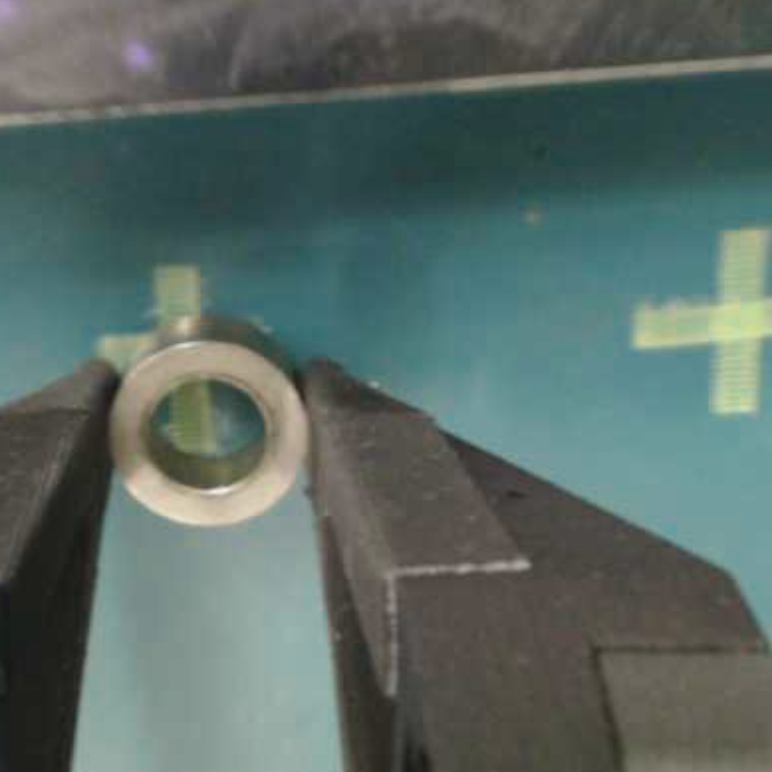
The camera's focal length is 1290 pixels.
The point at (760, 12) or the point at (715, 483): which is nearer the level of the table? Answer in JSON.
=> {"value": "point at (715, 483)"}
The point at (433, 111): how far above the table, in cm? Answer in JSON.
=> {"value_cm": 0.0}
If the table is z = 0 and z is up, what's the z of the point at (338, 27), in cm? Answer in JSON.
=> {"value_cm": 2.5}
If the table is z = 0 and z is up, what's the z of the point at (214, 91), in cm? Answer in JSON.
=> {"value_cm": 2.5}
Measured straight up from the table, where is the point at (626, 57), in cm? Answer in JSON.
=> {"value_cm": 2.5}
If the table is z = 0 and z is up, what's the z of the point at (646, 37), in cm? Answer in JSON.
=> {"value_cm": 2.5}
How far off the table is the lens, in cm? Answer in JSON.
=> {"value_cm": 15.6}
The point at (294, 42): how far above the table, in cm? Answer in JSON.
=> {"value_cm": 2.5}
